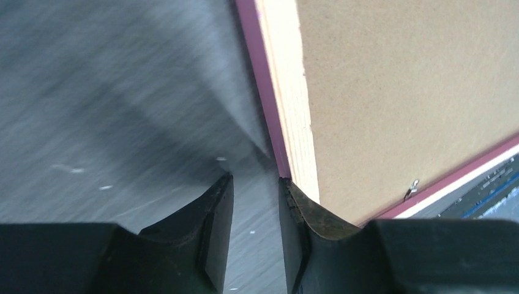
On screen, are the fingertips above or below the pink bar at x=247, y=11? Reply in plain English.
The fingertips appear below the pink bar at x=247, y=11 in the shot.
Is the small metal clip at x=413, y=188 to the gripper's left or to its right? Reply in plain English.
Relative to my fingers, the small metal clip at x=413, y=188 is on my right.
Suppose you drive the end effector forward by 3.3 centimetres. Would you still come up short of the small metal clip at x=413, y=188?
yep
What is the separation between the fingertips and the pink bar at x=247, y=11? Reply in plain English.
From the end effector fingertips to the pink bar at x=247, y=11 it is 85 millimetres.
